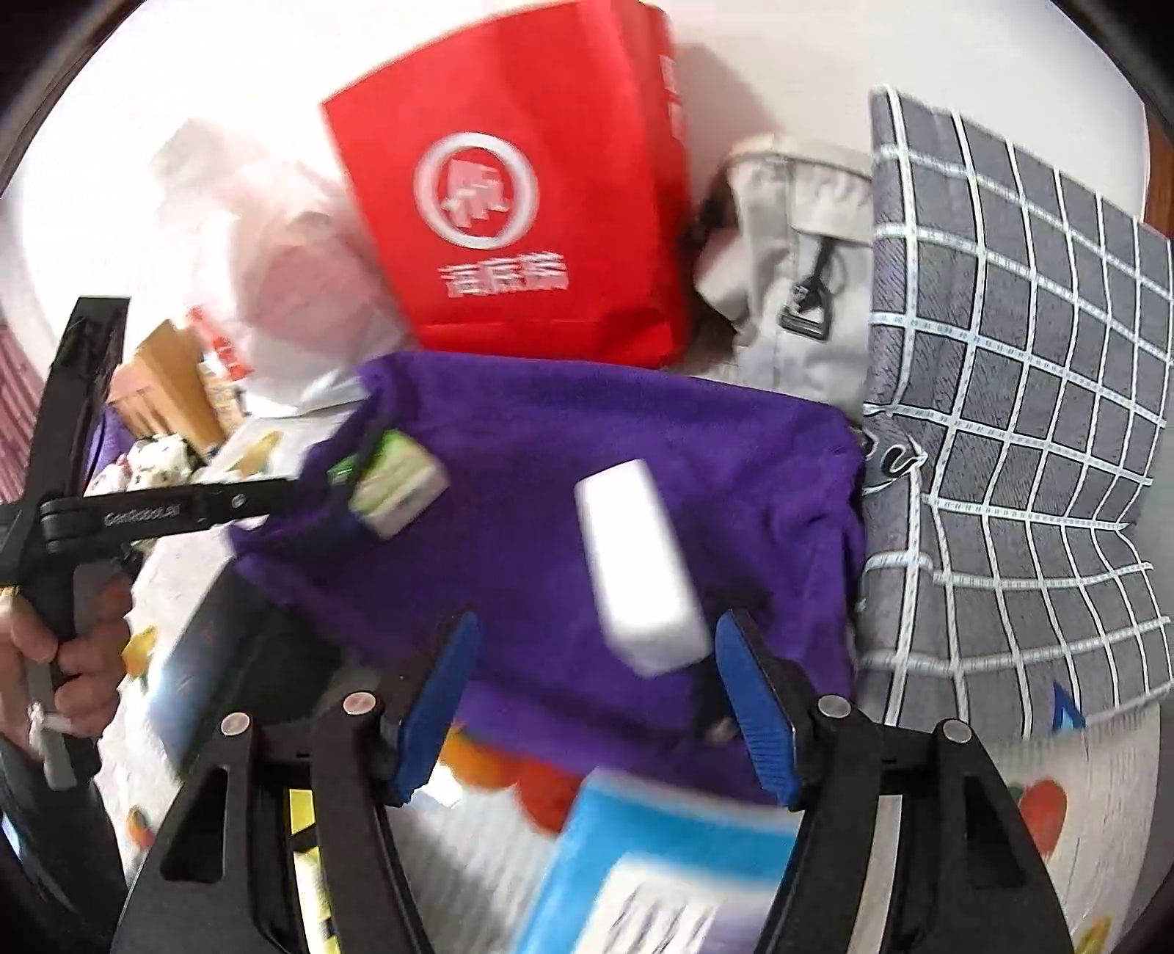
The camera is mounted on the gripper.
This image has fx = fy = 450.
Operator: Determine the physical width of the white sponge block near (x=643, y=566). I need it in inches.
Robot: 1.4
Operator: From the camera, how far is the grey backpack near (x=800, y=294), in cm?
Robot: 22.9
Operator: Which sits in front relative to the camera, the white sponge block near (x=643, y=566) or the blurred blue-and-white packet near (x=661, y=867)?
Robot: blurred blue-and-white packet
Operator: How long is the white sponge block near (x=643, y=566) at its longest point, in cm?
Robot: 9.0
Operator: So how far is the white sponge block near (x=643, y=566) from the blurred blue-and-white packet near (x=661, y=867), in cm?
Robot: 10.4
